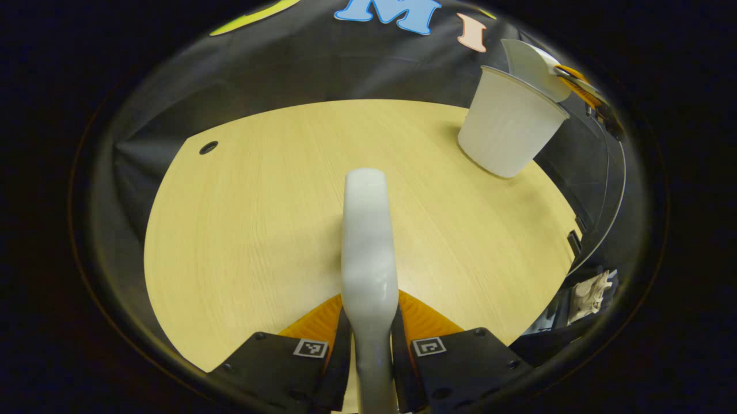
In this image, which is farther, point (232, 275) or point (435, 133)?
point (435, 133)

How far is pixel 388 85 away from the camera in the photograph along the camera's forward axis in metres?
0.499

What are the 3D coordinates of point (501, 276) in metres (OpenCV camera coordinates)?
(0.221, 0.129, 0.224)

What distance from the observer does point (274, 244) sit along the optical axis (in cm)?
22.2

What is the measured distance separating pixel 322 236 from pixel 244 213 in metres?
0.138

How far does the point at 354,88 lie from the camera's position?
1.576 ft

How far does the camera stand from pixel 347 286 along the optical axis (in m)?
0.105

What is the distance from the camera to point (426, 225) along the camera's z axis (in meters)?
0.269

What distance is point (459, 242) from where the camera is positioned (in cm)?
25.7

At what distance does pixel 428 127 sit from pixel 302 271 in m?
0.507

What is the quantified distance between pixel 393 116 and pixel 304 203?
0.404 metres

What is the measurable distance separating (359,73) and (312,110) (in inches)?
8.14

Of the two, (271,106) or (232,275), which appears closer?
(232,275)

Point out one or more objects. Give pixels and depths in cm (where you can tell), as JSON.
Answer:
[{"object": "white broom handle", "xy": [369, 241]}, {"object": "bare wooden bench", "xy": [242, 218], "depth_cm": 23.6}, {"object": "bin", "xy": [509, 129], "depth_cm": 26.5}, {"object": "dustpan", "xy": [533, 60]}]

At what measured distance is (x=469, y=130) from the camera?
0.357 m

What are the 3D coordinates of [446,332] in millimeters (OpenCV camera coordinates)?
(46, 83, 76)

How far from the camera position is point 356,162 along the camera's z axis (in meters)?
0.331
